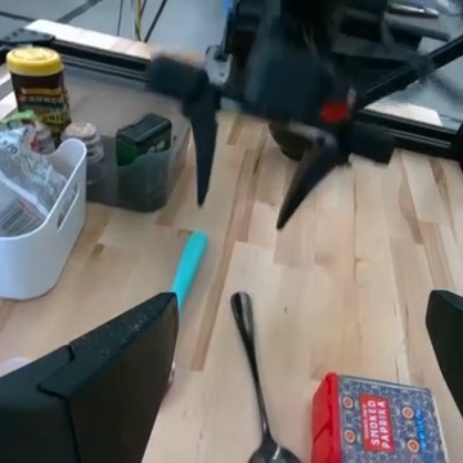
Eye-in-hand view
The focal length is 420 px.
Q1. What's the minimum gripper opening that fits around the yellow-lidded jar? Use a full sentence.
A1. A grasp on the yellow-lidded jar requires a jaw opening of about 48 mm.

Q2. How much does the yellow-lidded jar measure along its longest side? Use a full sentence.
A2. The longest side of the yellow-lidded jar is approximately 96 mm.

